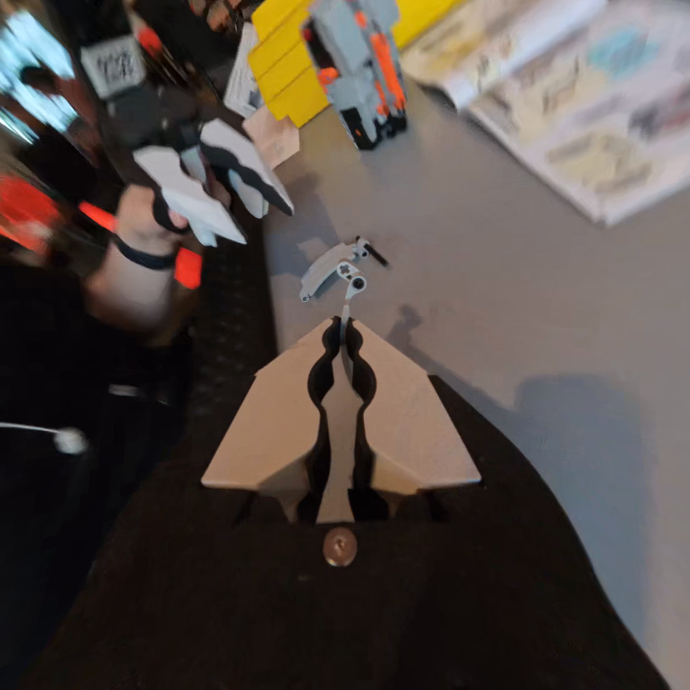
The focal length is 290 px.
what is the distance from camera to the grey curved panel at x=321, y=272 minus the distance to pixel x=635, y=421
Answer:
~12.7 centimetres.
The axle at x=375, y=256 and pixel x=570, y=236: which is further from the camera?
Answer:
The axle at x=375, y=256.
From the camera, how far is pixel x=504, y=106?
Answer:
~22.7 centimetres.
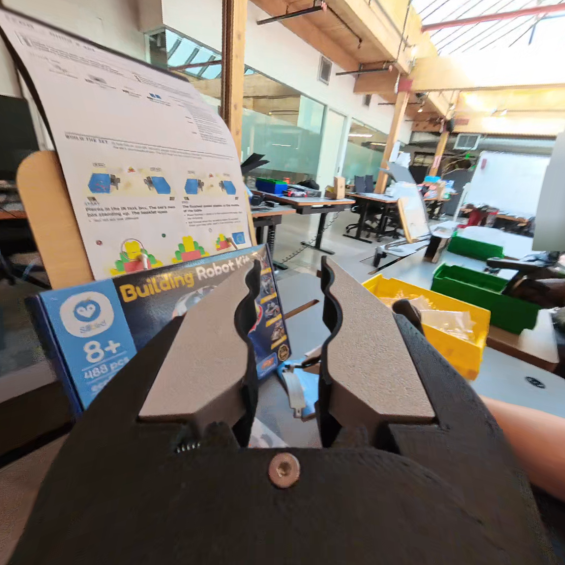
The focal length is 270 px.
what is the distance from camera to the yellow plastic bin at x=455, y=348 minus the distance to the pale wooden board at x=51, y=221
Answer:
~17.9 centimetres.
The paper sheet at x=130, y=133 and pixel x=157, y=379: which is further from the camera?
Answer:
The paper sheet at x=130, y=133.
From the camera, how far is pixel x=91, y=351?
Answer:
~27.5 centimetres.
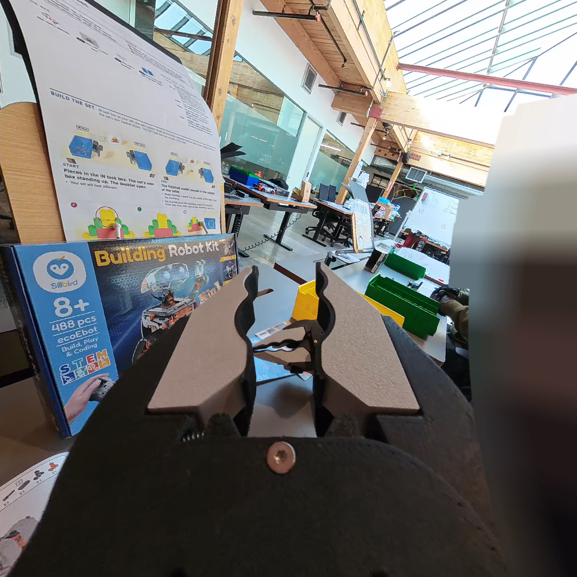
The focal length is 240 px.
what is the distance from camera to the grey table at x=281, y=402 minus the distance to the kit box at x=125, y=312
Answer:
~12.9 centimetres.
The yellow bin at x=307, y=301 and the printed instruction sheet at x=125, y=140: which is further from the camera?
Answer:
The yellow bin.
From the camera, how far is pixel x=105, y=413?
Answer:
~6.2 centimetres.
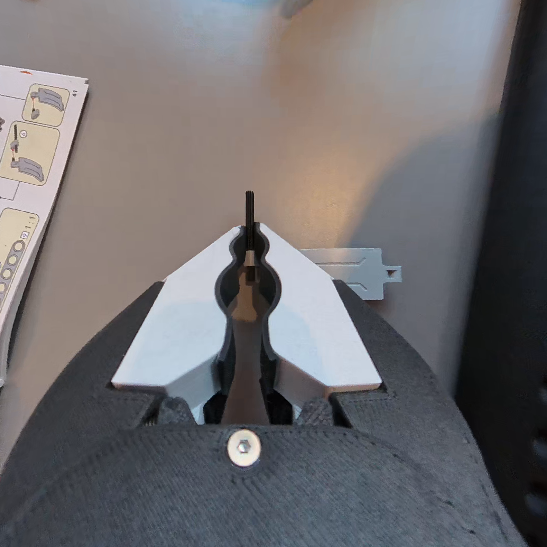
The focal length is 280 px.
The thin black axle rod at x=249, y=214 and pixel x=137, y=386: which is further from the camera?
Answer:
The thin black axle rod at x=249, y=214.
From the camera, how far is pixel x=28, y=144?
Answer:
~15.3 centimetres.
